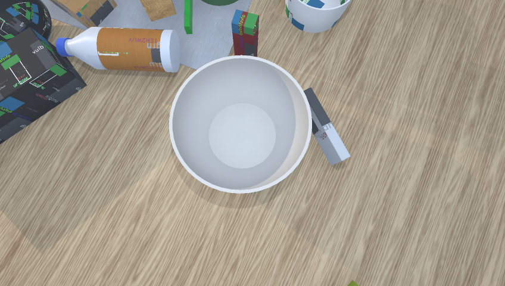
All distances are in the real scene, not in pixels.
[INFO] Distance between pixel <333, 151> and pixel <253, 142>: 13.0 cm
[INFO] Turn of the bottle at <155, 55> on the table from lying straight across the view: 2 deg
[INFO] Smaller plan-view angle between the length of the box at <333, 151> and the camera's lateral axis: 63 deg
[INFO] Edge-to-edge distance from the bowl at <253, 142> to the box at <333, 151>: 1.4 cm
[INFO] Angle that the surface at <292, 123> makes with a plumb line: 30 deg
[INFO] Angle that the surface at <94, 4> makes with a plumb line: 0 deg
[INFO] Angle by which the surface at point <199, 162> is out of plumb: 27 deg
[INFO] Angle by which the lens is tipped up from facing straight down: 11 deg
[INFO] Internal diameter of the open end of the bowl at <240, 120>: 18.9 cm
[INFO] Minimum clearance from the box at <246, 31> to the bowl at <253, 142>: 2.4 cm
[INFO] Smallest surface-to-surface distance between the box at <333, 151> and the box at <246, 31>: 9.8 cm
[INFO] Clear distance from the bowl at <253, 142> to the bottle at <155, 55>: 6.0 cm
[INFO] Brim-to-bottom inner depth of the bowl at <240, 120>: 8.7 cm
